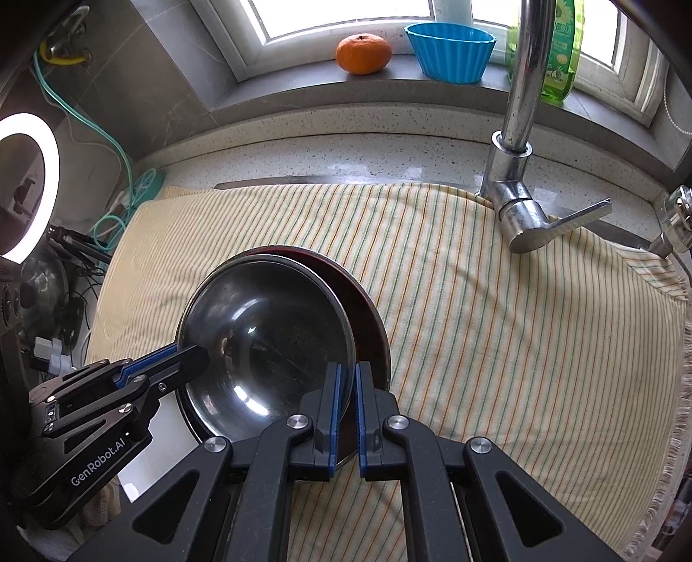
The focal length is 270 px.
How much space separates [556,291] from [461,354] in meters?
0.10

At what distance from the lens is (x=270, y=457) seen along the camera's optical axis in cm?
6.1

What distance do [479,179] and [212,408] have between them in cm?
34.4

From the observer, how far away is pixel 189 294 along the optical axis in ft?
0.85

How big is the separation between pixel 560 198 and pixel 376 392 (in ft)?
1.08

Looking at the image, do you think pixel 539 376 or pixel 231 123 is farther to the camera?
pixel 231 123

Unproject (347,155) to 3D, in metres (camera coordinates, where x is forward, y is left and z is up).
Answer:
(0.323, 0.000, 0.195)

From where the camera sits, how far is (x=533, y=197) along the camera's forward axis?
9.58 inches

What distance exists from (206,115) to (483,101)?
43.9 cm

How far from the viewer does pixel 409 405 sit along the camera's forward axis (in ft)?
0.59

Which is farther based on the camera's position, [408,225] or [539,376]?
[408,225]

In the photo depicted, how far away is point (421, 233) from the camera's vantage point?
22.4 cm

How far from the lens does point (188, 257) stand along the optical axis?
282 mm

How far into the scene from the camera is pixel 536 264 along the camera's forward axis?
0.19 metres

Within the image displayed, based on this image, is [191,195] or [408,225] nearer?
[408,225]

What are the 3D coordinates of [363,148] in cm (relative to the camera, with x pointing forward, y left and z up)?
(32.2, -2.1, 20.6)

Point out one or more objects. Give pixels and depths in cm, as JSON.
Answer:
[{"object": "tap", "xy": [515, 130], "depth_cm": 13.8}, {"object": "dark red bowl", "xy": [368, 311], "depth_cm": 13.5}]

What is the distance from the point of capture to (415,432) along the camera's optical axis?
0.07 m
